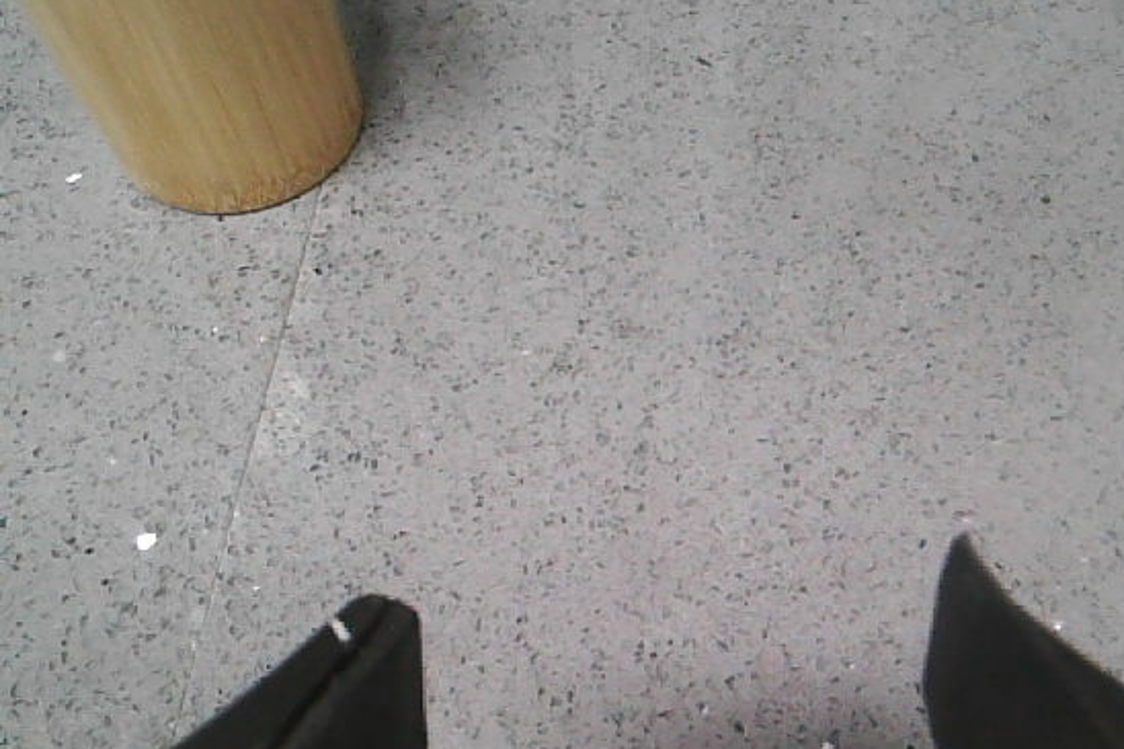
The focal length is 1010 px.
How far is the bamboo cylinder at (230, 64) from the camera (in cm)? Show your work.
Real size ≈ 8.1 cm
Edges: (62, 64), (351, 64)
Size in pixels = 351 - 62 = 289 px
Depth = focal length * real size / size in pixels = 1010 * 8.1 / 289 = 28.3 cm
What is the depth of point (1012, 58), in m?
0.368
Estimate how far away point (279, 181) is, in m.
0.317
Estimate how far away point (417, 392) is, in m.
0.293
